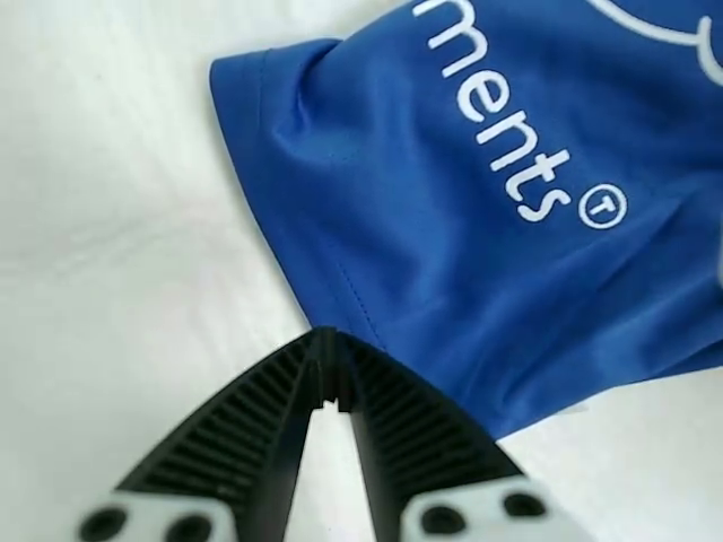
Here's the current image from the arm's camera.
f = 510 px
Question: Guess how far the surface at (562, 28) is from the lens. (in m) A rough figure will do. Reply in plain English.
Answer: The camera is 0.14 metres from the surface at (562, 28).

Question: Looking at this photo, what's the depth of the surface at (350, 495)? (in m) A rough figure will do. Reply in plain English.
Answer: About 0.20 metres.

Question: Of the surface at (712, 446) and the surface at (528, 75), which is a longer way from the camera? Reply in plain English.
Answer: the surface at (712, 446)

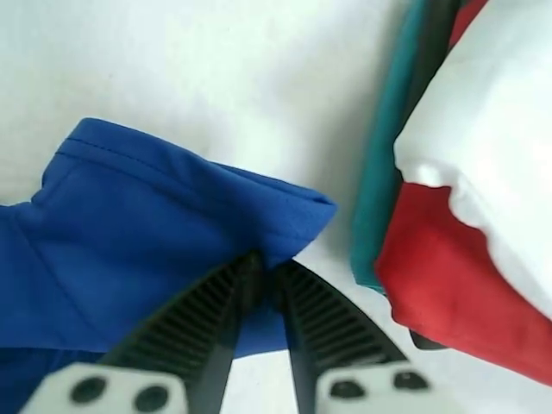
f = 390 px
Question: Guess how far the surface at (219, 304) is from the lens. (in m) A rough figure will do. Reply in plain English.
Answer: The camera is 0.11 metres from the surface at (219, 304).

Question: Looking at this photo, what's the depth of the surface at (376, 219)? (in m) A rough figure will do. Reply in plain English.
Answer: About 0.16 metres.

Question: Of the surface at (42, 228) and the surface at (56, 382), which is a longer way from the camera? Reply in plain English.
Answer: the surface at (42, 228)

